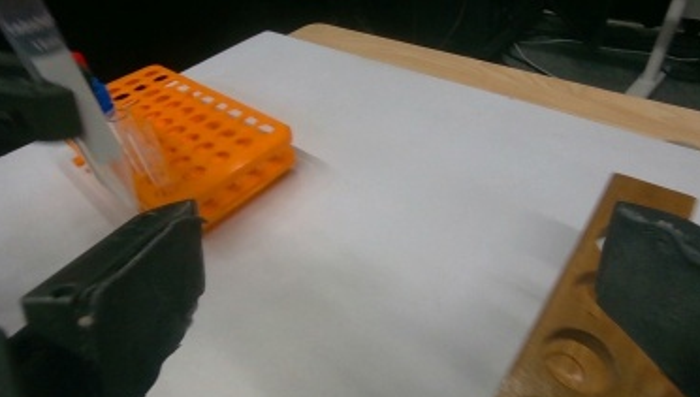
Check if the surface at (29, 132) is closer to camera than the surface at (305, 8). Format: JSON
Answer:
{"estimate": true}
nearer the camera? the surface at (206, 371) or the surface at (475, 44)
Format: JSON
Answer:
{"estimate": "surface at (206, 371)"}
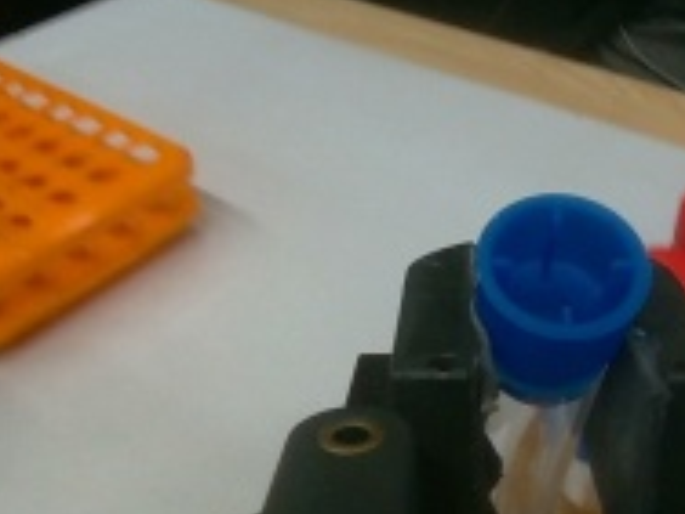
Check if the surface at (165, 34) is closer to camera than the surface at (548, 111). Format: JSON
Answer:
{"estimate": false}
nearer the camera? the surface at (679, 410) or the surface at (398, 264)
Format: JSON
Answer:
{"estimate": "surface at (679, 410)"}
